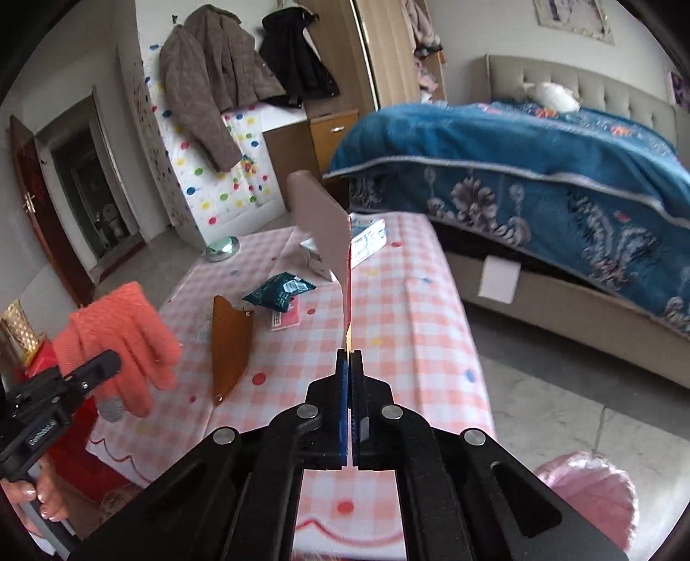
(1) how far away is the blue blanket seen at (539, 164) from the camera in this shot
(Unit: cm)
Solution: Around 31.3 cm
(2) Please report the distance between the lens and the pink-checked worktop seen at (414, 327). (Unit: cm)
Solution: Around 25.4 cm
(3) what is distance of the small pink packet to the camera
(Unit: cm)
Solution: Around 29.5 cm
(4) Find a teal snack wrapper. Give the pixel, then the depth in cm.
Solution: (277, 291), 30.3 cm
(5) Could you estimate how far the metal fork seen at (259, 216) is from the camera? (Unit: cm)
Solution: Not in frame
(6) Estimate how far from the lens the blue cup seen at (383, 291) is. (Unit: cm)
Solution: No blue cup in this image
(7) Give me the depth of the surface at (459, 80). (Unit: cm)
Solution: Around 164.2 cm
